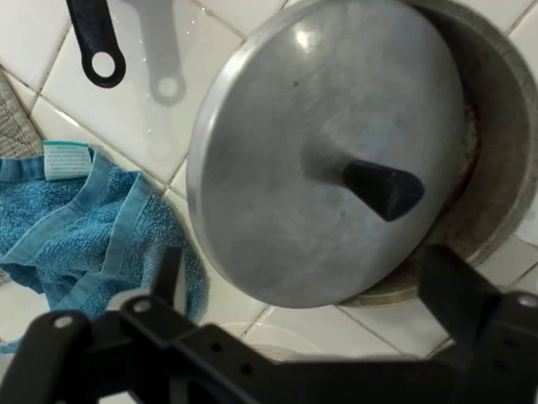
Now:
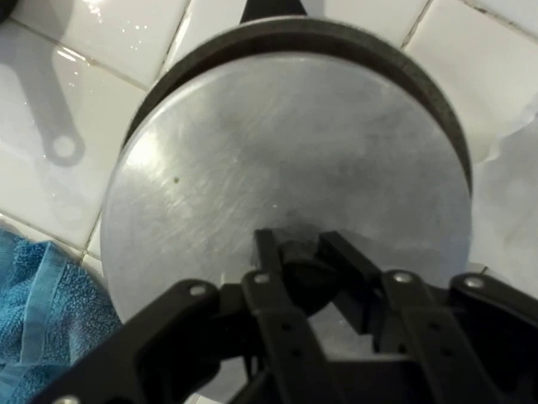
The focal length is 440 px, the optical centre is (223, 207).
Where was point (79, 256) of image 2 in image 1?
[162, 190]
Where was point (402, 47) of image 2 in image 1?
[506, 34]
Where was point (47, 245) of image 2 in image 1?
[137, 174]
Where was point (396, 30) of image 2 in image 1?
[500, 19]
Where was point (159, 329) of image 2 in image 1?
on the gripper
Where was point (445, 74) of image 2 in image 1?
out of view
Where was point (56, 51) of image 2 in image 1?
out of view
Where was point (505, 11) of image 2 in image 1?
out of view
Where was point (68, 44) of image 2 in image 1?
out of view
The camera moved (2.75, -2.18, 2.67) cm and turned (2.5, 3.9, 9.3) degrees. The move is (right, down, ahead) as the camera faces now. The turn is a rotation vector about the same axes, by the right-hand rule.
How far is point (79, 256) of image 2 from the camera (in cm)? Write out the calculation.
Match in image 1: (162, 190)
Lens distortion: small
Without the rotation = (162, 190) rotated by (-2.5, -3.9, -9.3) degrees = (131, 222)
Shift in x = 131 - 79 = 52 px
Pixels from centre = 131 - 223 = -92 px
Depth = (focal length * move right - pixels from centre * move ahead) / shift = (440 * 2.75 - (-92) * 2.67) / 52 = (1210 - (-245.64)) / 52 = 1455.64 / 52 = 28.0 cm
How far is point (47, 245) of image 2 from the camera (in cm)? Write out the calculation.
Match in image 1: (137, 174)
Lens distortion: small
Without the rotation = (137, 174) rotated by (-2.5, -3.9, -9.3) degrees = (103, 210)
Shift in x = 103 - 47 = 56 px
Pixels from centre = 103 - 223 = -120 px
Depth = (focal length * move right - pixels from centre * move ahead) / shift = (440 * 2.75 - (-120) * 2.67) / 56 = (1210 - (-320.4)) / 56 = 1530.4 / 56 = 27.3 cm
